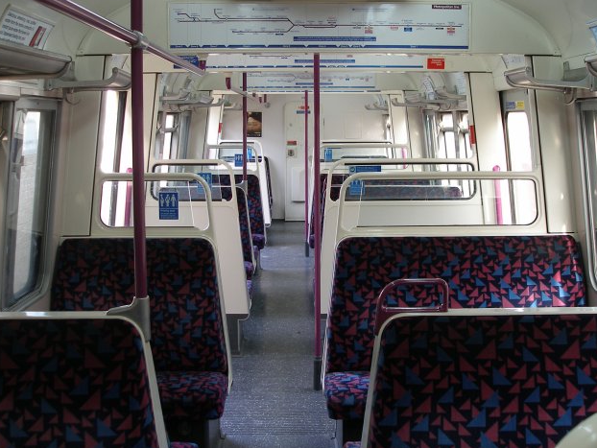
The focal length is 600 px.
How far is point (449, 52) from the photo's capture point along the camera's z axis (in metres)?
4.01

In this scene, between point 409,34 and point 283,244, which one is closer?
point 409,34

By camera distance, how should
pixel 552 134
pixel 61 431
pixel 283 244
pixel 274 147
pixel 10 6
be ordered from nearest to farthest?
pixel 61 431 → pixel 10 6 → pixel 552 134 → pixel 283 244 → pixel 274 147

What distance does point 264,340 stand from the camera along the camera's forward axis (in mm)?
5519

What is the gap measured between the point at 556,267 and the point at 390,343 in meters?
2.28

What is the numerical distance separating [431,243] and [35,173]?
8.34ft

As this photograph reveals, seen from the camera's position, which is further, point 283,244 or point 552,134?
point 283,244

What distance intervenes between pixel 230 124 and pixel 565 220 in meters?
8.92

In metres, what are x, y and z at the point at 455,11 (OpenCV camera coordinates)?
(1.05, -1.42, 3.98)

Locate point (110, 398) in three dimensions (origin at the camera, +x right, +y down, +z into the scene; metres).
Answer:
(-0.56, 0.53, 1.86)

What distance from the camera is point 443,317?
1915 mm

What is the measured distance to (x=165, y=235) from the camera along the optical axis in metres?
3.76

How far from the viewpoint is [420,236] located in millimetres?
3547

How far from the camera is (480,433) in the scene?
6.13ft

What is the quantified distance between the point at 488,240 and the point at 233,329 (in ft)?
8.45

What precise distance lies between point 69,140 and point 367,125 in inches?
331

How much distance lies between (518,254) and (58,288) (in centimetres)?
280

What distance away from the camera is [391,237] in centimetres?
345

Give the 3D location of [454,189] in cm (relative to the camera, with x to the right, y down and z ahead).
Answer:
(145, -32, 554)

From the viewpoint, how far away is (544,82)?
385cm

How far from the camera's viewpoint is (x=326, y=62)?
585 centimetres

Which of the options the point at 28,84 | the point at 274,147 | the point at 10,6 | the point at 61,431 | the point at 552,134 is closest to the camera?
the point at 61,431
